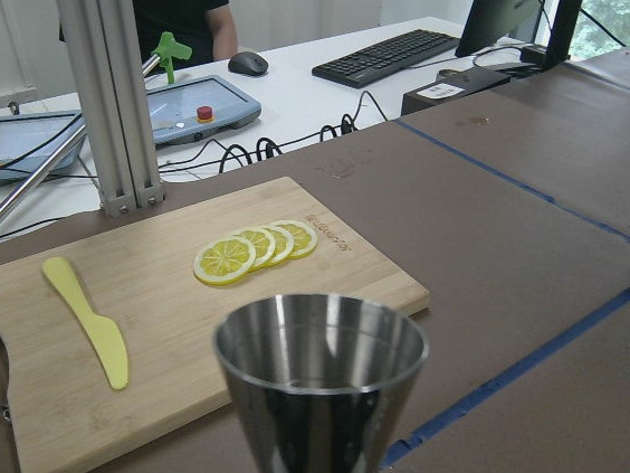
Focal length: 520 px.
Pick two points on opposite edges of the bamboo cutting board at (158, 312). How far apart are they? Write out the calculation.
Real size ≈ 32.7 cm
Endpoints: (9, 384), (345, 223)
Size in pixels = sqrt((345 - 9)^2 + (384 - 223)^2) = 373 px
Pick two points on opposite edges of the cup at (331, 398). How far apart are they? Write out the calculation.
Real size ≈ 3.8 cm
Endpoints: (231, 398), (406, 398)
Size in pixels = 406 - 231 = 175 px
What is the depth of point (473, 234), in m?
0.536
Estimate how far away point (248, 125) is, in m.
1.003
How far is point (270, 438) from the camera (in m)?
0.109
